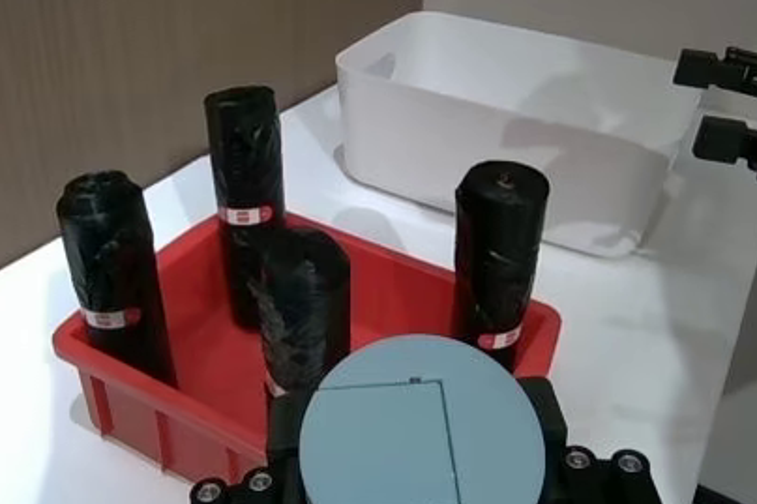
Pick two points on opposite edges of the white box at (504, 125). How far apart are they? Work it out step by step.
Physical size ~ 27.6 cm
Edge pixels: (339, 84), (667, 166)
Size in the image = sqrt((667 - 339)**2 + (166 - 84)**2) = 338 px
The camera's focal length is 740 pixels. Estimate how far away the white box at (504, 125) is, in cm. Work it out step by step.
Distance = focal length * physical size / size in the image = 740 * 27.6 / 338 = 60.4 cm
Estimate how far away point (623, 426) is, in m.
0.447
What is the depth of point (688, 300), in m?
0.552
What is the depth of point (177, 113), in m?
0.686
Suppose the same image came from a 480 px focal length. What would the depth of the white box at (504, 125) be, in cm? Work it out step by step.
Distance = focal length * physical size / size in the image = 480 * 27.6 / 338 = 39.2 cm
